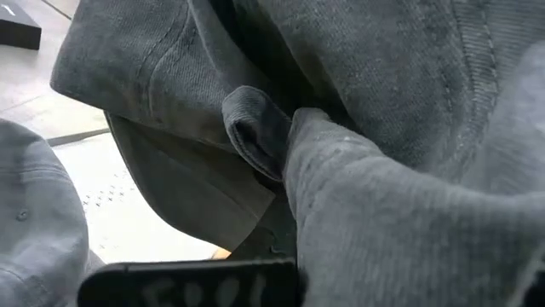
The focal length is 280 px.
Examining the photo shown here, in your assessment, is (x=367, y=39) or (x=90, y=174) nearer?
(x=367, y=39)

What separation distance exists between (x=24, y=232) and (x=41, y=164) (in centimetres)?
5.2

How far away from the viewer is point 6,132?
0.686 feet

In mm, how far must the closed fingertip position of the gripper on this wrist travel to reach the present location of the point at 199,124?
57

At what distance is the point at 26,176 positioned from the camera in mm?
209

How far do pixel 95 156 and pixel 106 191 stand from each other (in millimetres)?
68

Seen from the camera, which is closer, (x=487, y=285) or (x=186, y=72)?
(x=487, y=285)

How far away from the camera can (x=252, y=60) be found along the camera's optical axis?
119 mm

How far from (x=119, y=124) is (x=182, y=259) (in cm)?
21.5

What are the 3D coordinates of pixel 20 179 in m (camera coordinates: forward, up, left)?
(0.208, -0.018, 0.194)

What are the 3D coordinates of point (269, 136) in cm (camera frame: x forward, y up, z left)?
(10.6, 0.7, 0.2)

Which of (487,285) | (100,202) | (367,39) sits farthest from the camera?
(100,202)

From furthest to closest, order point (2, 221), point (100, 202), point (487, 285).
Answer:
point (100, 202)
point (2, 221)
point (487, 285)

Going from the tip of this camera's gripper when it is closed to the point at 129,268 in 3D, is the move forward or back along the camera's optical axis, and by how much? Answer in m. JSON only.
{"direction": "back", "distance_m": 0.074}

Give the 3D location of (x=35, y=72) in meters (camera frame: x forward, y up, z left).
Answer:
(2.137, 0.654, 1.881)

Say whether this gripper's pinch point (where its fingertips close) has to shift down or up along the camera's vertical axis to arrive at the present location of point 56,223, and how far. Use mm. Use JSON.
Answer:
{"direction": "down", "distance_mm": 31}

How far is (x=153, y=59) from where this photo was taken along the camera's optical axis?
12.4 centimetres

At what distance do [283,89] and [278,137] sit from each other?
26 mm

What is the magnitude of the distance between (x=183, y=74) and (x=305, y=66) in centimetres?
5.5

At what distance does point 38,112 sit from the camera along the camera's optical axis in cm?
181.2

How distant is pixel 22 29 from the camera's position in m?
2.237

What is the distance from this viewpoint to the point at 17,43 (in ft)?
7.433

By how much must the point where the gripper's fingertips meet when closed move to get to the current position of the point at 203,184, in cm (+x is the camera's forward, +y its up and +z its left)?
(4.2, 0.3, 4.9)

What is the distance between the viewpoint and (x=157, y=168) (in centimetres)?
15.1

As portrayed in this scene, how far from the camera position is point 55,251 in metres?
0.183

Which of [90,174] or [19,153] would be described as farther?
[90,174]

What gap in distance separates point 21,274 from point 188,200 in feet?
0.373
